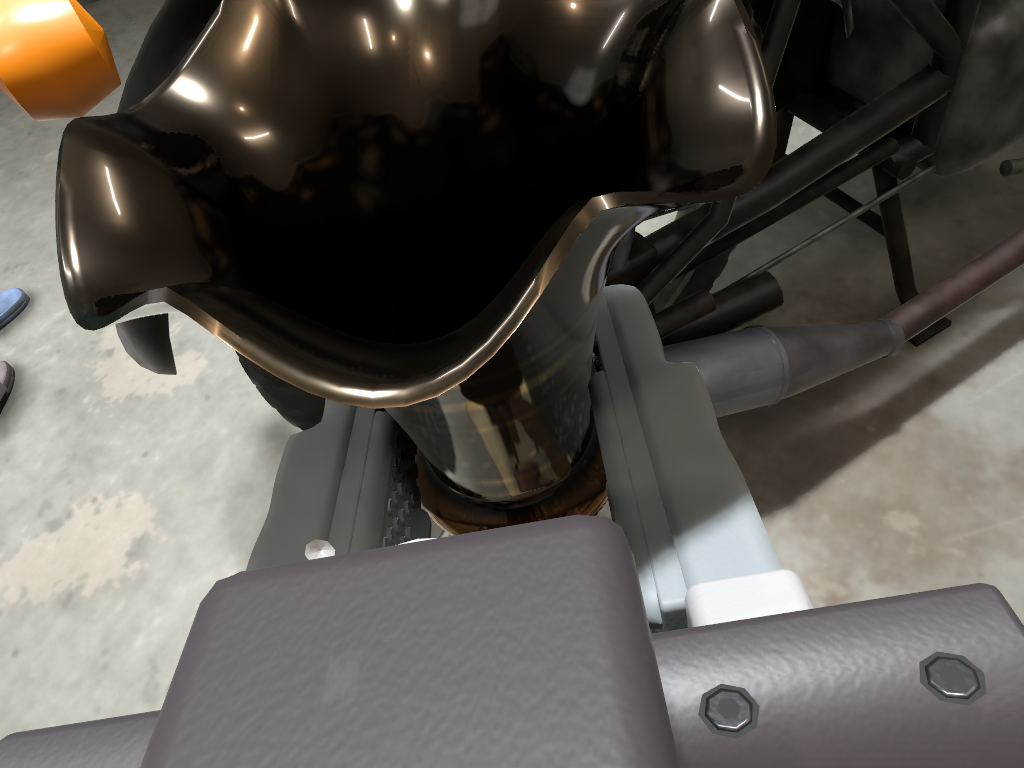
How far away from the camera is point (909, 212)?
42.17 inches

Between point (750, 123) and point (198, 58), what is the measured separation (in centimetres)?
8.0

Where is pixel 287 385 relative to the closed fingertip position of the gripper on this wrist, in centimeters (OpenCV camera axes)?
(-18.8, 0.4, 51.5)

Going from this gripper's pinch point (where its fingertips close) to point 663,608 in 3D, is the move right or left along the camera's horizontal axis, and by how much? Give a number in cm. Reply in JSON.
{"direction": "right", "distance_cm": 1.9}

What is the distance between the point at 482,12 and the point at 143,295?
0.07m

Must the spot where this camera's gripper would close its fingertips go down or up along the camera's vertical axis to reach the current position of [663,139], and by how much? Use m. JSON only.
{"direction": "up", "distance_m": 0.025}

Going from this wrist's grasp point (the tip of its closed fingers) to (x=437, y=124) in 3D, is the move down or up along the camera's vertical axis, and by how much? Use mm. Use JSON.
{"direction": "up", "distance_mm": 38}

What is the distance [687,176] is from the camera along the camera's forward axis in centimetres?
8.5

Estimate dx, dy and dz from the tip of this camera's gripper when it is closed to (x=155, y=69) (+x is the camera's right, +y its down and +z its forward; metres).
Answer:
(-0.212, -0.186, 0.320)

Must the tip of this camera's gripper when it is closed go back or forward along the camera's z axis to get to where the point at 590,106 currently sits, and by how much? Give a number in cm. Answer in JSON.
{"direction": "back", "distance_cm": 4.7}

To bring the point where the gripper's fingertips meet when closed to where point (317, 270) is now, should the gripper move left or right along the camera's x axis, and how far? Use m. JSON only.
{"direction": "left", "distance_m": 0.027}

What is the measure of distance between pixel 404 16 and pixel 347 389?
0.251 feet

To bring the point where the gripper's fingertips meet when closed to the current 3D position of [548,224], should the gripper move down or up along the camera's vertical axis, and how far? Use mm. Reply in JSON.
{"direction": "up", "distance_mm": 23}

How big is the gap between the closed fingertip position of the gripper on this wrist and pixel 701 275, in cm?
75.3

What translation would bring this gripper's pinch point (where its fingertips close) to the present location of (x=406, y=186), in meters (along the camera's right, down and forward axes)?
(-0.015, -0.029, -0.029)

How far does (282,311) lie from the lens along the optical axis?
0.08 meters

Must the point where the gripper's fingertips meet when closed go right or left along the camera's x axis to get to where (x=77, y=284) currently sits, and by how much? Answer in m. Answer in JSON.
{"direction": "left", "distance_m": 0.046}

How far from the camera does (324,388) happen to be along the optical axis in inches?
2.75

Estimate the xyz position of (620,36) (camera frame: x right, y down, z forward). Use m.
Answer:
(0.015, -0.047, 0.108)

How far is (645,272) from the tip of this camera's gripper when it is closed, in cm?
53.9
